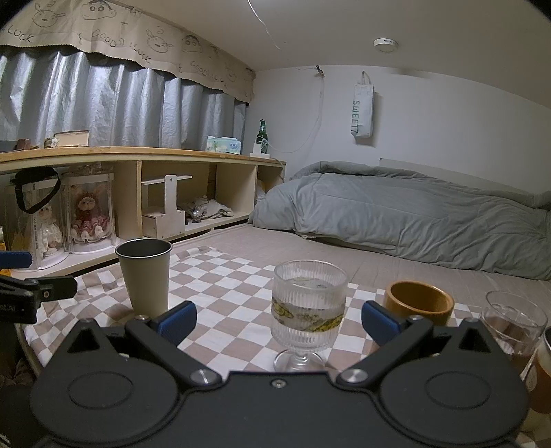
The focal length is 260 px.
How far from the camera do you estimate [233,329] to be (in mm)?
336

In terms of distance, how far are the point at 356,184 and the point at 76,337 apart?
1223mm

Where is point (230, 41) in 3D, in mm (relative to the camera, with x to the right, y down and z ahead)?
(-271, -1068, 1062)

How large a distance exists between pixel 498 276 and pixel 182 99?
1662 millimetres

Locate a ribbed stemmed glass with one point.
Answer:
(308, 307)

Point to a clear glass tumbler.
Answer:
[513, 324]

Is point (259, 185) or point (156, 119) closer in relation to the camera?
point (156, 119)

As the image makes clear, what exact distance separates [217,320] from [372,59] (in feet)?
4.886

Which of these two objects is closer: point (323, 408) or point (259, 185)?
point (323, 408)

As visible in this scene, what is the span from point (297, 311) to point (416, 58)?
1.447 m

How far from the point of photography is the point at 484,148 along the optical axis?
1.040 meters

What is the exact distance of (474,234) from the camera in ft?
2.901

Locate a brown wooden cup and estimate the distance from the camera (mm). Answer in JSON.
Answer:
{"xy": [418, 302], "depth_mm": 232}

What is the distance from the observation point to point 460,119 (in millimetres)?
1065

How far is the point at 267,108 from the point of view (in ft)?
5.002

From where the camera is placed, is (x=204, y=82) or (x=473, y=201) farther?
(x=204, y=82)

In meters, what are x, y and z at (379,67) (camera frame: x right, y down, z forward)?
(0.579, -1.009, 1.182)

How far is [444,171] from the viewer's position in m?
1.173

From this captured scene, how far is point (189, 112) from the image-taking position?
114.0 centimetres

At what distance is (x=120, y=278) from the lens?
1.596 feet
